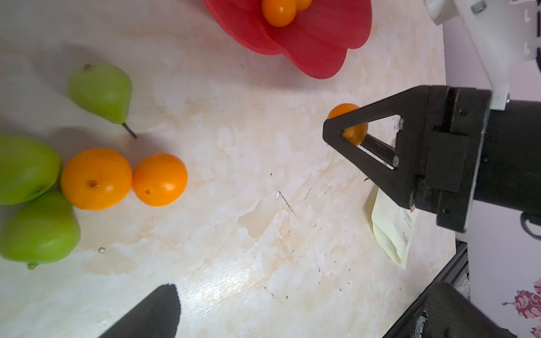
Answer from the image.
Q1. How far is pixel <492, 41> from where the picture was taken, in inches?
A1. 4.9 inches

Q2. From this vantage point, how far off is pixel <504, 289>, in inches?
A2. 23.4 inches

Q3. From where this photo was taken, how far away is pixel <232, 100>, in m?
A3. 0.236 metres

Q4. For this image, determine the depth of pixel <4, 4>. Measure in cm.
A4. 15.3 centimetres

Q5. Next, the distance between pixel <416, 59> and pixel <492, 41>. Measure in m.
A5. 0.405 metres

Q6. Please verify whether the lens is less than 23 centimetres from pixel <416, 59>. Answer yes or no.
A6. no

